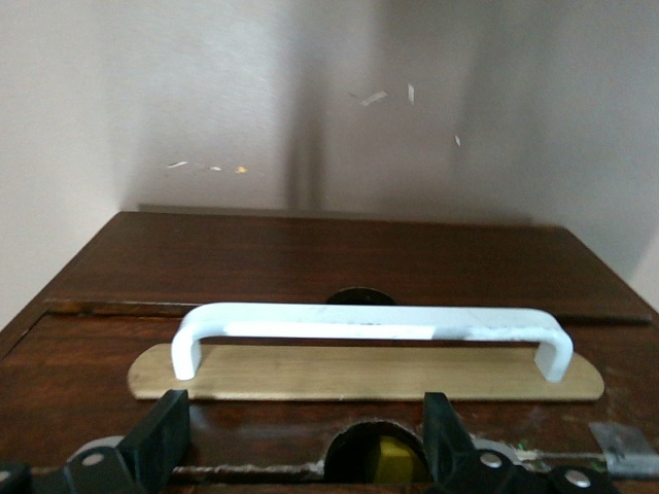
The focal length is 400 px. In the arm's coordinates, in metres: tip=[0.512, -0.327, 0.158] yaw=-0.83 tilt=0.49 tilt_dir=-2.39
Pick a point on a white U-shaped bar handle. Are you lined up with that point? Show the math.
White U-shaped bar handle: pixel (213, 319)
Where the gripper would land: (307, 402)
Gap right in the picture: about -0.036 m
Gap up in the picture: about 0.037 m
Picture right, in the arm's axes = (cos(yaw), sin(yaw)) = (cos(-0.83), sin(-0.83)) = (0.675, -0.738)
Picture up, in the arm's axes = (-sin(yaw), cos(yaw)) = (0.738, 0.675)
Move = gap right * picture right + gap up * picture up = -0.036 * (0.675, -0.738) + 0.037 * (0.738, 0.675) = (0.003, 0.052) m
Target = tip + move = (0.512, -0.327) + (0.003, 0.052) = (0.515, -0.275) m
Length of the move = sqrt(0.003^2 + 0.052^2) = 0.052 m
Lined up (within 0.02 m)? 0.052 >= 0.02, so no
